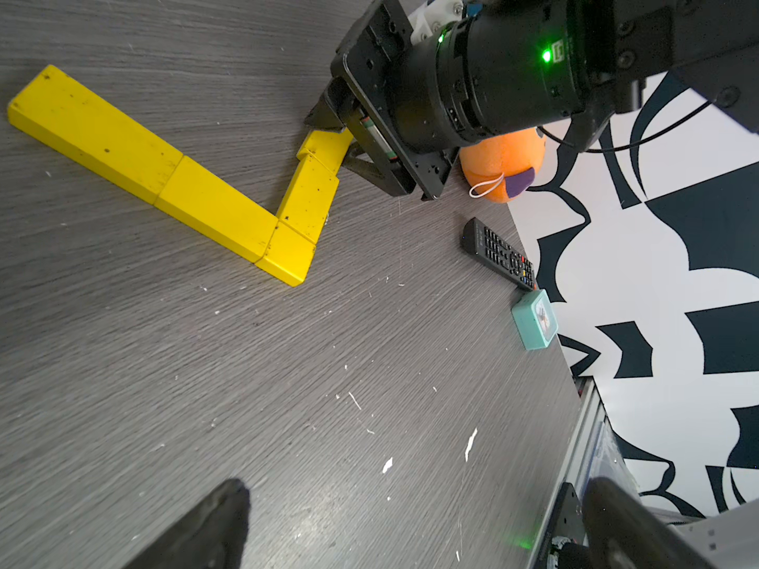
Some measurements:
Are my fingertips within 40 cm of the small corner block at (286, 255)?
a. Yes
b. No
a
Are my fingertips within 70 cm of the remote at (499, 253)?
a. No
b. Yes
b
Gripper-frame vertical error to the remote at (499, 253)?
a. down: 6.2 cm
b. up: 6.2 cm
a
